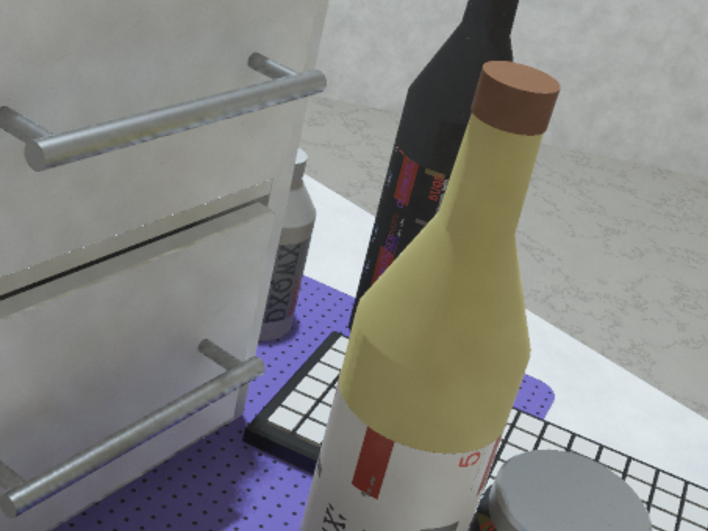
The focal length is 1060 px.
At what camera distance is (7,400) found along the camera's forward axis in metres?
0.46

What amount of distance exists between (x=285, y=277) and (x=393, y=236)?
0.08 m

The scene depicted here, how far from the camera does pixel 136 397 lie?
1.771ft

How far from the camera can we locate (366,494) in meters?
0.45

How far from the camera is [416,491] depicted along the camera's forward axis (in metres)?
0.45

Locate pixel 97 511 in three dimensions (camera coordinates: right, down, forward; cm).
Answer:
(-13.6, 13.1, 57.3)

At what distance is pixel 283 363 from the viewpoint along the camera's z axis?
721 mm

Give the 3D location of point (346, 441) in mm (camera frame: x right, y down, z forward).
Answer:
(-3, 75, 453)

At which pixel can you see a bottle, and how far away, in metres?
(424, 395), 0.422 metres

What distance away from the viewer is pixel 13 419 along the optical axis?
46.9 centimetres

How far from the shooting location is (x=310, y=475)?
0.63 metres

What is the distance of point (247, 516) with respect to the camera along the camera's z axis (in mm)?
593
